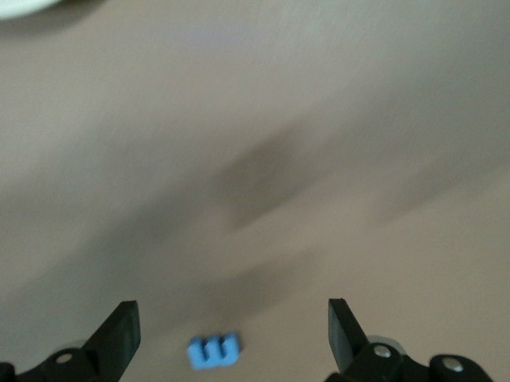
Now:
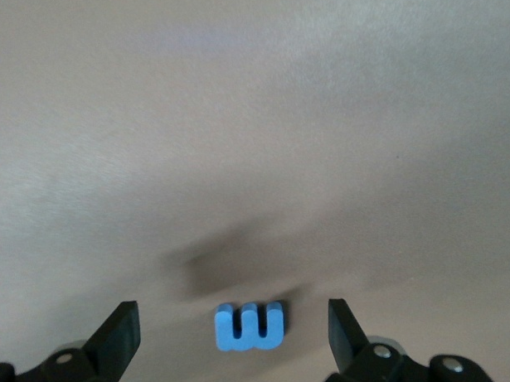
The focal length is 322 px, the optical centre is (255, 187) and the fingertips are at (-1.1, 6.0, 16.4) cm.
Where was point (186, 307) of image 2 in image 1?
[166, 339]
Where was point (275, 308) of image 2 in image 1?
[231, 338]
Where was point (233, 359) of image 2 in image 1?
[204, 375]
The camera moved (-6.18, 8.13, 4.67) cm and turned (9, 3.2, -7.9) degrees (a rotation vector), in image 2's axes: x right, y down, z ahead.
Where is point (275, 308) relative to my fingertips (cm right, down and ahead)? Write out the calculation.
Match in image 1: (231, 338)
Lens distortion: small
Without the rotation = (231, 338) rotated by (-9, -3.2, 7.9) degrees = (183, 400)
Disparity in x = 183 - 275 = -92 px
Pixels from centre = 183 - 255 = -72 px
Depth = (focal length * move right - pixels from centre * move ahead) / disparity = (322 * (-6.18) - (-72) * 4.67) / (-92) = (-1989.96 - (-336.24)) / (-92) = -1653.72 / (-92) = 18.0 cm
Right of the camera = (x - centre x) * depth / focal length = (275 - 255) * 18.0 / 322 = 1.1 cm
Down from the camera = (y - centre y) * depth / focal length = (308 - 187) * 18.0 / 322 = 6.8 cm
From the fingertips = (right, down, depth) - fingertips = (1.1, 6.8, 18.0) - (-1.1, 6.0, 16.4) = (2.2, 0.8, 1.6) cm
Between the fingers? maybe
